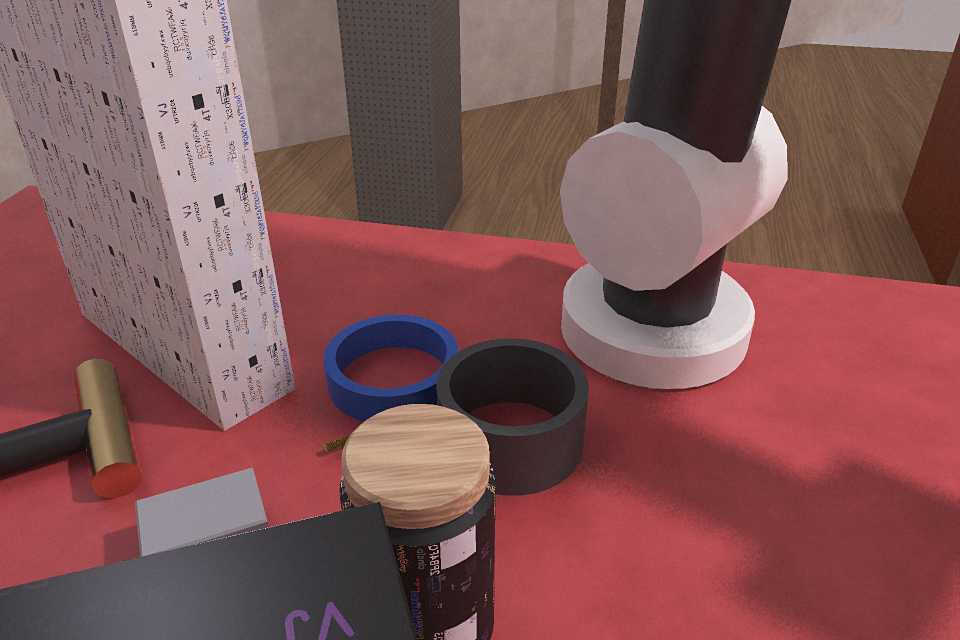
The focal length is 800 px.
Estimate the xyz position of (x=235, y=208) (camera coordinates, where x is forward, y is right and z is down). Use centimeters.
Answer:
(45.6, -14.0, -6.4)

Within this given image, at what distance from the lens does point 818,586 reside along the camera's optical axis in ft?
1.38

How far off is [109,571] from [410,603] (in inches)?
6.78

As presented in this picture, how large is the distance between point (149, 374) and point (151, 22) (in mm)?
271

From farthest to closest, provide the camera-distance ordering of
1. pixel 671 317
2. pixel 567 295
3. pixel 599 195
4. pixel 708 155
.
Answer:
1. pixel 567 295
2. pixel 671 317
3. pixel 599 195
4. pixel 708 155

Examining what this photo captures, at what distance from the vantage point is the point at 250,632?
0.17 meters

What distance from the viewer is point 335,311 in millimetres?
630

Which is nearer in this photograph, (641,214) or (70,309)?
(641,214)

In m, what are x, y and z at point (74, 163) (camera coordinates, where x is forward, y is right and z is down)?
(0.491, -0.250, -0.096)

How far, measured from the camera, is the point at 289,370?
0.54 meters

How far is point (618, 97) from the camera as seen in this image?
12.059ft

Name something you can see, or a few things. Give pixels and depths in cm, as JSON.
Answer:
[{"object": "hammer", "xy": [83, 433], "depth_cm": 48.8}]

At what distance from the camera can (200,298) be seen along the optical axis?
1.516 feet

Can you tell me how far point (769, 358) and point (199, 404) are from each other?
40.0cm

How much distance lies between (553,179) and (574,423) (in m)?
2.58

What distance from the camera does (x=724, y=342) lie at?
0.54 m

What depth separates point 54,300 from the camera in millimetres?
644

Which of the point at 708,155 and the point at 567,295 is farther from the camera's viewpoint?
the point at 567,295
